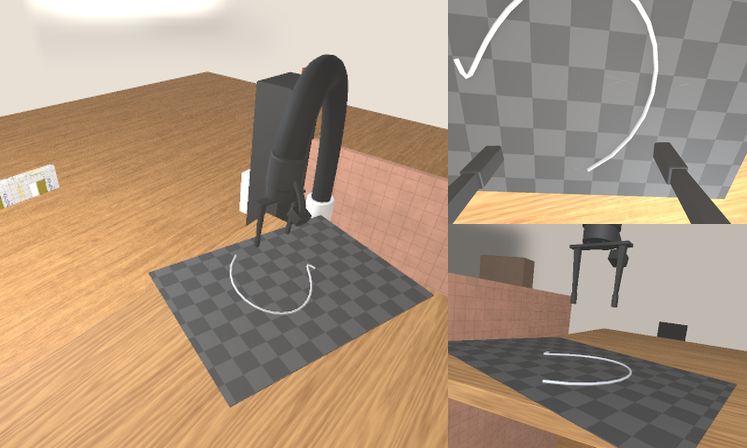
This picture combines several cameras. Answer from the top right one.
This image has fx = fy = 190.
> What's the camera depth reading for point column 483, row 190?
(a) 1138 mm
(b) 284 mm
(c) 142 mm
(d) 569 mm
b
> What depth would a depth sensor at the camera report for point column 588, row 153?
(a) 579 mm
(b) 124 mm
(c) 268 mm
c
> Tell me the distance from the viewpoint to point column 533, row 175.
(a) 278 mm
(b) 608 mm
(c) 128 mm
a
> Estimate the distance that separates point column 493, row 206 and point column 588, row 153.
(a) 177 mm
(b) 123 mm
a
> Depth of point column 597, row 145 from the viewer?
(a) 170 mm
(b) 264 mm
b
